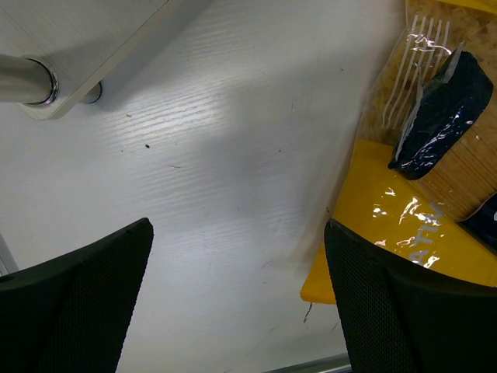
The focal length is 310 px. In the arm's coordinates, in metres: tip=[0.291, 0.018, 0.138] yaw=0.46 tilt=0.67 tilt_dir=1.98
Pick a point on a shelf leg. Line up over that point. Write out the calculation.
Shelf leg: pixel (23, 82)
Spot straight below the gripper: (236, 177)
Gap right in the image ~ -0.113 m
Gap up in the image ~ 0.068 m
Image right, in the arm's axes = (cos(yaw), sin(yaw)) = (cos(0.46), sin(0.46)) = (0.896, 0.444)
Image up, in the arm's axes = (-sin(yaw), cos(yaw)) = (-0.444, 0.896)
Move = gap right * image right + gap up * image up = -0.113 * (0.896, 0.444) + 0.068 * (-0.444, 0.896) = (-0.131, 0.011) m
New position = tip + move = (0.291, 0.018) + (-0.131, 0.011) = (0.160, 0.029) m
Distance to move = sqrt((-0.131)**2 + 0.011**2) = 0.131 m
Lined up before the move (within 0.02 m)? 0.131 >= 0.02, so no
